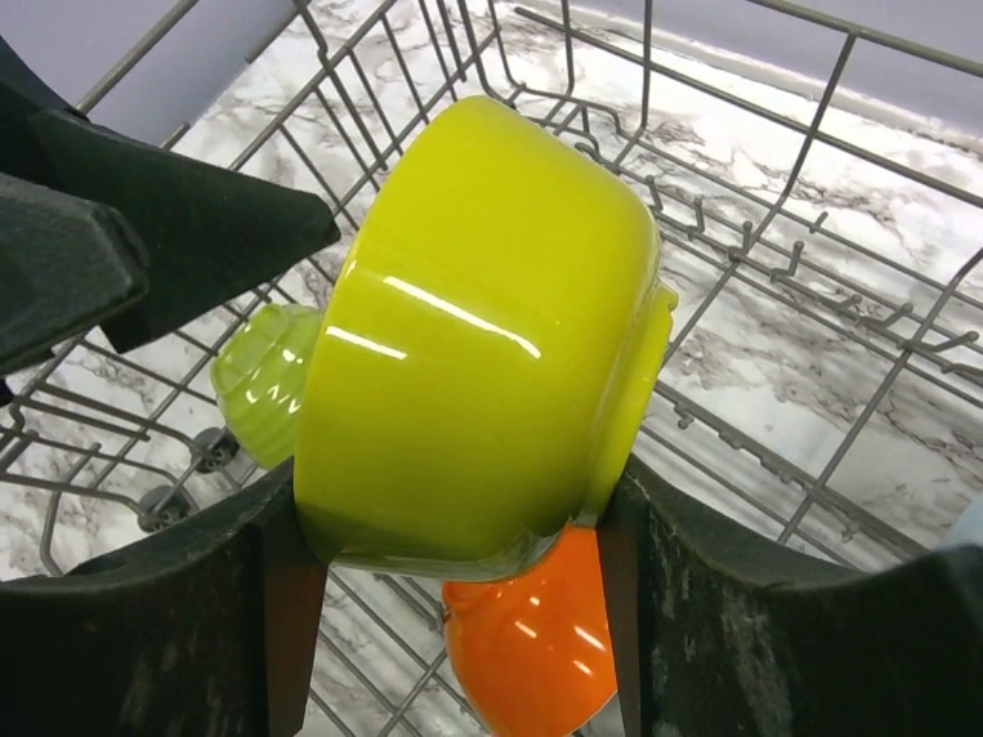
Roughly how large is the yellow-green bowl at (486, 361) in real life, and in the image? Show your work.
Physical size: about 8.6 cm
Edges: (406, 572), (565, 146)
Size in pixels = sqrt((565 - 406)^2 + (572 - 146)^2) = 455 px
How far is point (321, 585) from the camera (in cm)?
12.4
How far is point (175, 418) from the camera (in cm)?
46.4
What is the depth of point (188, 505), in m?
0.419
